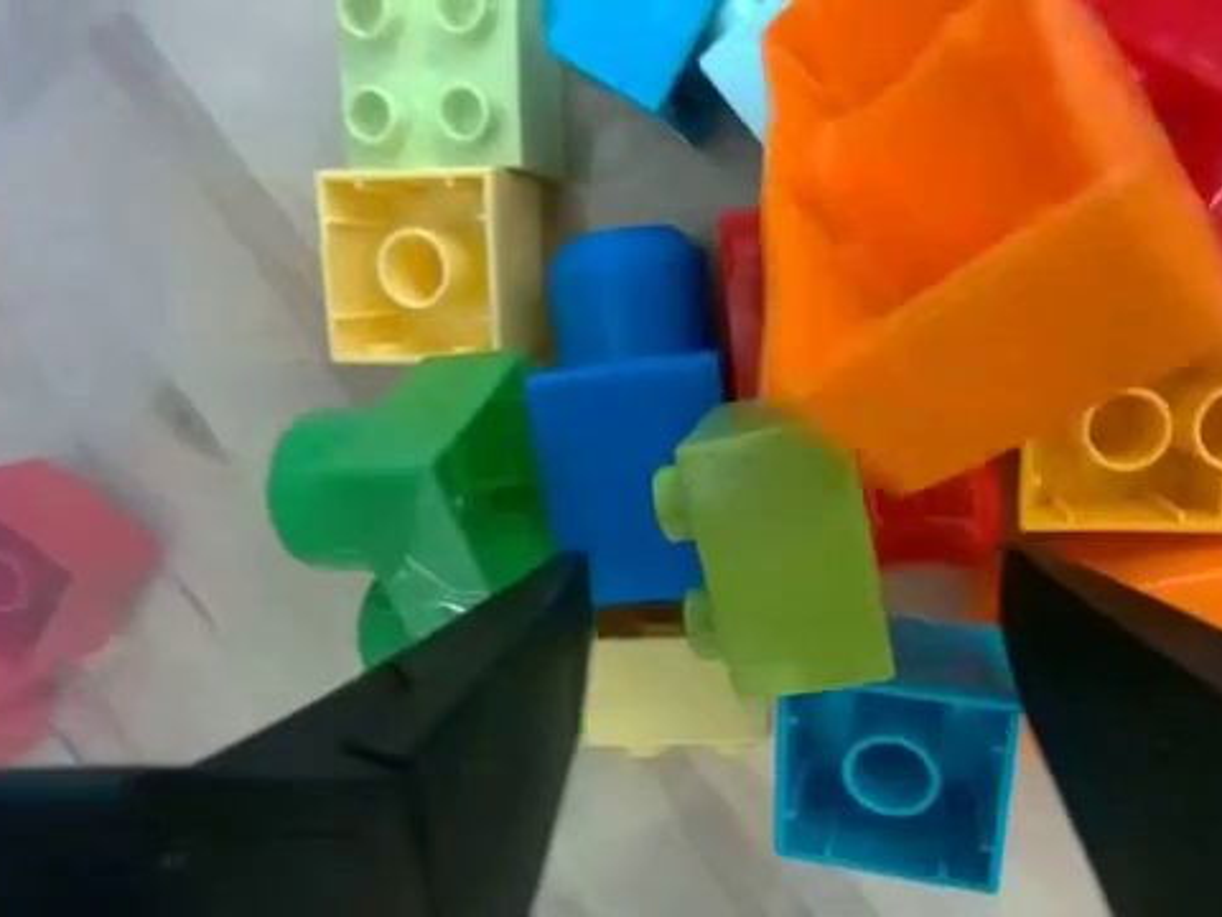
Q: Can I get the width of the blue four-stud block at pixel (897, 750)?
A) 3.2 centimeters
B) 6.5 centimeters
C) 27.1 centimeters
D) 13.3 centimeters
A: A
Q: For my depth test, please say which of the orange block at pixel (999, 271) and the blue four-stud block at pixel (897, 750) is the farther object.
A) the orange block
B) the blue four-stud block
A: B
Q: Give me the direct distance from the blue four-stud block at pixel (897, 750) to the orange block at pixel (999, 271).
A) 14.0 centimeters
B) 8.0 centimeters
A: B
